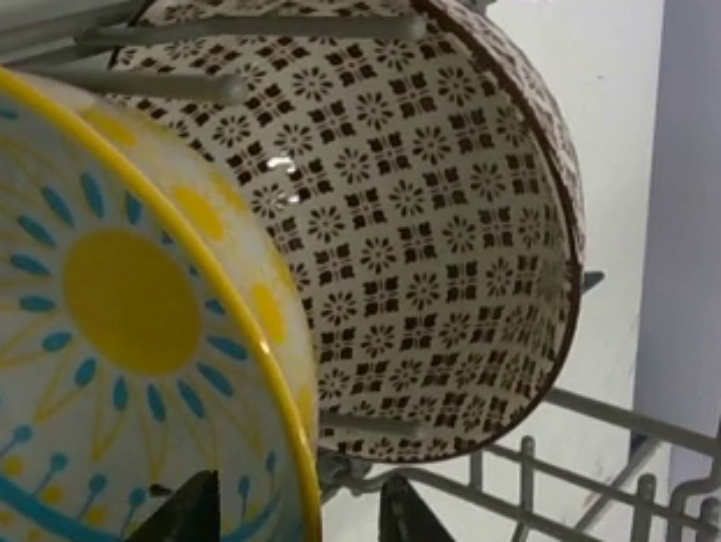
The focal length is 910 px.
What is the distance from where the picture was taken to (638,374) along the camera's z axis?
68.7 cm

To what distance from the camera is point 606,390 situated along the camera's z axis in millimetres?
598

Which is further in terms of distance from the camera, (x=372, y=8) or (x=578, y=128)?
(x=578, y=128)

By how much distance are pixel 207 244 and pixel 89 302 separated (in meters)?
0.074

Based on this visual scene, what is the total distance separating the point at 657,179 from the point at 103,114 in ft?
1.797

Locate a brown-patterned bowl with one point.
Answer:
[443, 211]

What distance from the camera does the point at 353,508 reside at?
37.9cm

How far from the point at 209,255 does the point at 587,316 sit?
462 millimetres

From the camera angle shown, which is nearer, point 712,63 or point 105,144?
point 105,144

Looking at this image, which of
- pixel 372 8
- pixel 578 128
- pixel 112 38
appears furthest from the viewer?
pixel 578 128

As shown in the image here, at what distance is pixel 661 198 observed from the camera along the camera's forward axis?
618 mm

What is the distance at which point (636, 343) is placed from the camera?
0.628 meters

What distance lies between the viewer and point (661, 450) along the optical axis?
2.287ft

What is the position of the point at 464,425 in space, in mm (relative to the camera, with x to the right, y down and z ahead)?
(23, 34, 197)

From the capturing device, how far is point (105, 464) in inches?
7.07

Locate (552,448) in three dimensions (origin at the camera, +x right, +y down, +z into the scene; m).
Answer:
(0.117, 0.108, 0.543)

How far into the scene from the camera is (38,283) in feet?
0.571
